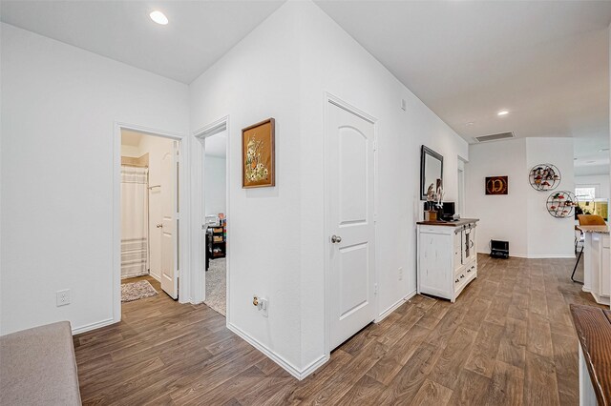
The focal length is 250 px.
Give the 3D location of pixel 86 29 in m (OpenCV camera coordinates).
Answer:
(-1.80, -1.43, 2.07)

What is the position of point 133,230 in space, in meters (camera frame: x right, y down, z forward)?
(-2.95, 0.47, 4.32)

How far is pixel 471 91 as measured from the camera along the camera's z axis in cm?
326

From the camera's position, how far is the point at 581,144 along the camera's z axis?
586 centimetres

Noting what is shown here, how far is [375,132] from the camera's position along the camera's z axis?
8.22 feet

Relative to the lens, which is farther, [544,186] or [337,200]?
[544,186]

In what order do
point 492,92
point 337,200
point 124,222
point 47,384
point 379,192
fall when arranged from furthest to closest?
1. point 124,222
2. point 492,92
3. point 379,192
4. point 337,200
5. point 47,384

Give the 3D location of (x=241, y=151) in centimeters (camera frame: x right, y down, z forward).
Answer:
(-56, -45, 219)

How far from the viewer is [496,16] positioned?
1.96 m

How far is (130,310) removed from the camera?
2.77 m

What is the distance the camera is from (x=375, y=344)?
6.90ft

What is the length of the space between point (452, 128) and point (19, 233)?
19.7 feet

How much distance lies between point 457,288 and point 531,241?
12.6ft

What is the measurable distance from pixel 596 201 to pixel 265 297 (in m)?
13.4

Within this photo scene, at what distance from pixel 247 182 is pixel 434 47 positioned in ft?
6.98

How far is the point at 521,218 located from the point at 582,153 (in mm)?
3428

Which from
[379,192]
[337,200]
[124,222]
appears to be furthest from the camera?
[124,222]

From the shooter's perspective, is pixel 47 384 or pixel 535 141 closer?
pixel 47 384

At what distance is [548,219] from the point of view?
17.9 ft

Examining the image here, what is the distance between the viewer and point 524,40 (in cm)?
224

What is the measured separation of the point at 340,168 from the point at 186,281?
2.25m

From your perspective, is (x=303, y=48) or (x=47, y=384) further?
(x=303, y=48)

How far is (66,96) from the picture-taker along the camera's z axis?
225cm
